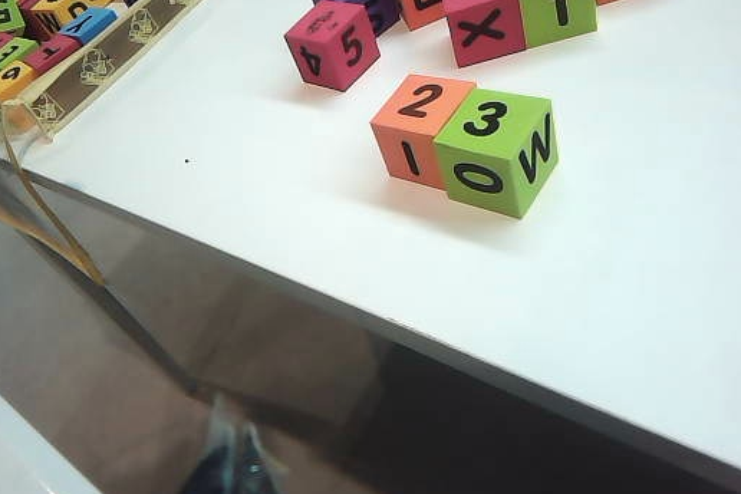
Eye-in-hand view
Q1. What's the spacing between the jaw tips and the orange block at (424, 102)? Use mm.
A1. 340

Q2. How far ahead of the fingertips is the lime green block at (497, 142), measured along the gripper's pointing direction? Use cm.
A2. 26.4

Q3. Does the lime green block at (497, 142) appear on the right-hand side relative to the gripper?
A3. yes

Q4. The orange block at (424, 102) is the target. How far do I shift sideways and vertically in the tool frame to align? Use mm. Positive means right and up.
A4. 82, -86

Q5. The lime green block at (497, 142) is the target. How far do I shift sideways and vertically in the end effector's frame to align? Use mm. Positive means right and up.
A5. 115, -86

